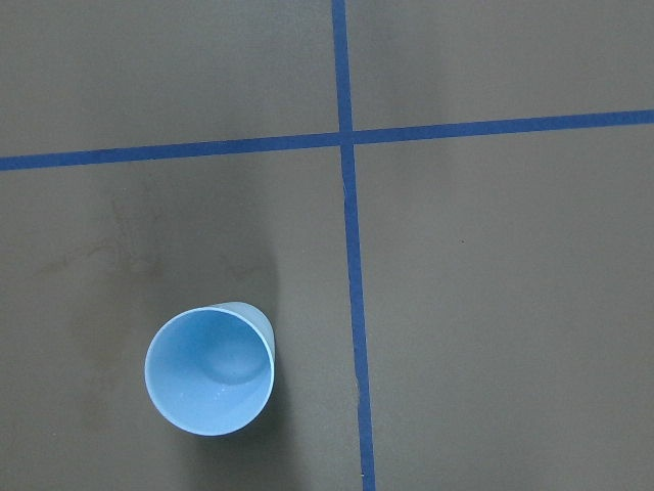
Roughly how far is the surface at (160,277) from the surface at (257,178) in the actual scene (cm)? -> 10.5 cm
Range to the surface at (119,126) (cm)? -> 35.3 cm
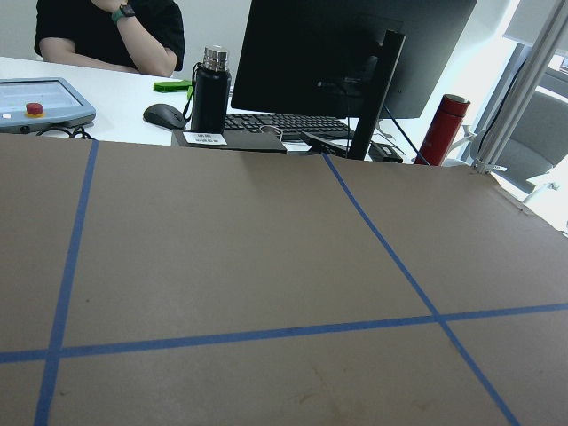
Roughly how far is the surface at (51,283) from the surface at (346,175) in the actual scene (cm)? -> 50.6 cm
Range to the surface at (360,94) (cm)? -> 89.9 cm
